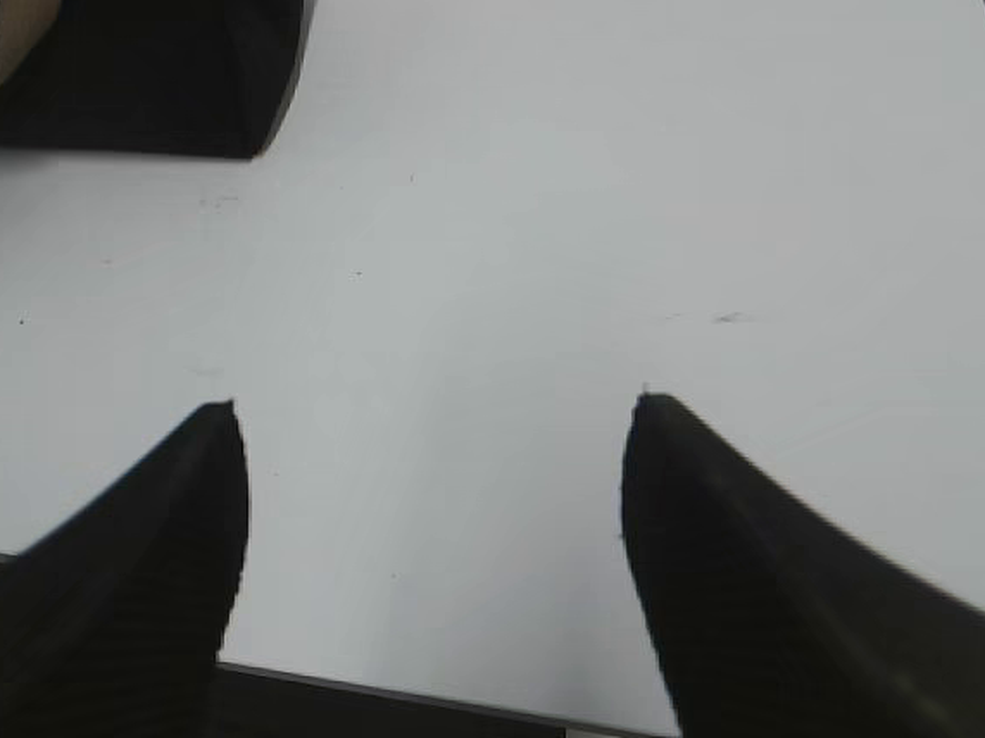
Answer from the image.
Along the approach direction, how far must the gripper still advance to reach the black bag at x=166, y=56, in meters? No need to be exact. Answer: About 0.31 meters, forward only.
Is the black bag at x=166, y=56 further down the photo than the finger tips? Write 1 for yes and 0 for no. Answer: 0.
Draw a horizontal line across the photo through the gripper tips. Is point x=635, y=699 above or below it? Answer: Point x=635, y=699 appears below the gripper tips in the photo.
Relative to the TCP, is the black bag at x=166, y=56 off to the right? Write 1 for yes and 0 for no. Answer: 0
